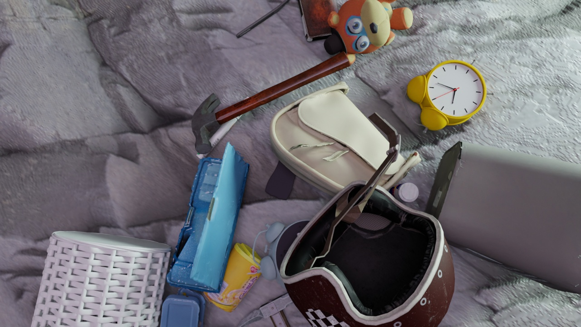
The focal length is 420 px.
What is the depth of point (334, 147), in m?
0.637
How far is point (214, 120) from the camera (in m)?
0.721
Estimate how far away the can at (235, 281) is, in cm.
71.8
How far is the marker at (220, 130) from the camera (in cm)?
77.8
